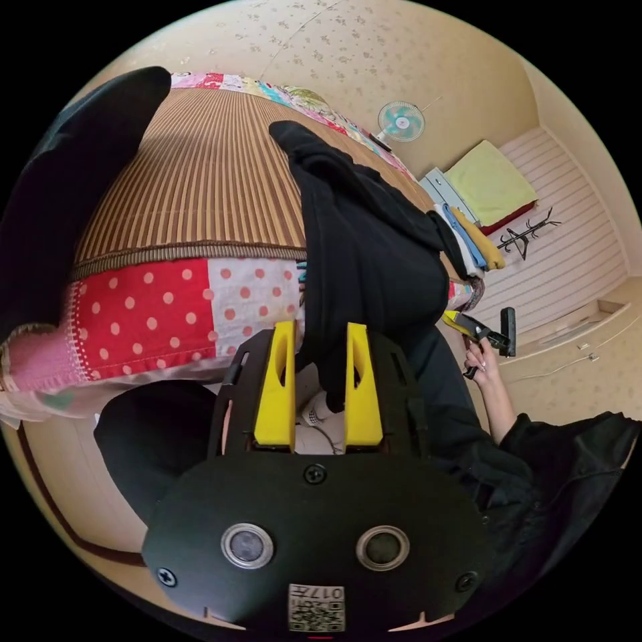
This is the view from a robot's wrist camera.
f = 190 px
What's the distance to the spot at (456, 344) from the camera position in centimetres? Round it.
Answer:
It's about 211 centimeters away.
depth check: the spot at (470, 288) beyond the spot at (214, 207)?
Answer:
Yes
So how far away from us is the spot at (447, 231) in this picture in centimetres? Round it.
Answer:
About 64 centimeters.
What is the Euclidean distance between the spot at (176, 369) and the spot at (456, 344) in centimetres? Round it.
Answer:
Looks like 273 centimeters.
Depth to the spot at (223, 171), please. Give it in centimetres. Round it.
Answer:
About 16 centimeters from the camera.
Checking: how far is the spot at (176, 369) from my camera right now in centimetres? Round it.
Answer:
It's 13 centimeters away.
